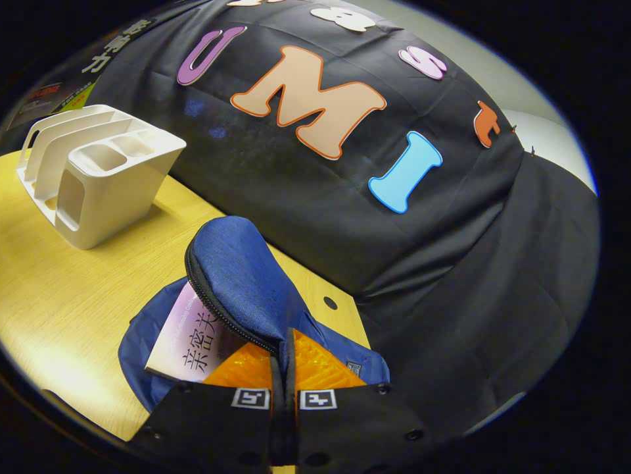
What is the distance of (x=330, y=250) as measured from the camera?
66.7cm

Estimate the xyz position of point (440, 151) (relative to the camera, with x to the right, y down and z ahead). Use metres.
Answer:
(0.431, -0.321, 0.565)

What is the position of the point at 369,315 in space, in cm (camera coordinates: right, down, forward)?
(22.8, 35.1, 78.0)

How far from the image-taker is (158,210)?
0.365 m

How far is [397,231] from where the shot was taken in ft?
2.157

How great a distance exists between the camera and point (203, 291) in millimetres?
97

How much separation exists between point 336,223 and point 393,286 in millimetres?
354

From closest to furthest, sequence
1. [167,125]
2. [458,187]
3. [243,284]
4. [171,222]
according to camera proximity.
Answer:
[243,284], [171,222], [167,125], [458,187]

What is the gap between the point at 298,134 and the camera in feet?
1.682

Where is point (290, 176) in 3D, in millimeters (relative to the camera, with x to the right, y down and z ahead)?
(-67, -191, 563)

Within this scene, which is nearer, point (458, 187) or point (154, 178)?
point (154, 178)

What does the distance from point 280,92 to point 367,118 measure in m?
0.253

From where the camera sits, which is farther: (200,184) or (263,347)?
(200,184)

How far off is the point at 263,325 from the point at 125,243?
11.94 inches

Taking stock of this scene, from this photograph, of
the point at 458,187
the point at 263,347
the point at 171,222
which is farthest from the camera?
the point at 458,187

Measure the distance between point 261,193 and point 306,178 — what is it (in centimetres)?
13.8

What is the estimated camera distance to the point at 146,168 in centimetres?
22.7

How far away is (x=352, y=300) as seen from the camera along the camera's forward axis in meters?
0.692

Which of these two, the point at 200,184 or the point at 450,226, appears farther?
the point at 450,226

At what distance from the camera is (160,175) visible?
0.300 m

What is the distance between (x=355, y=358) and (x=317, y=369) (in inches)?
8.94

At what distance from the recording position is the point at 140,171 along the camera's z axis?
0.215 m

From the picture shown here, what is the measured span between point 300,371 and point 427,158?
0.715 meters
